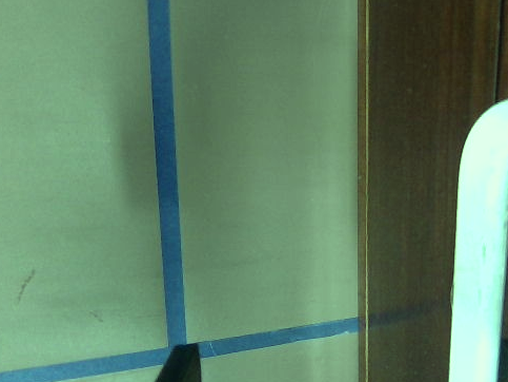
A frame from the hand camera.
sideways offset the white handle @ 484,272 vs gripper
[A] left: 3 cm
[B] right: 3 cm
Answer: B
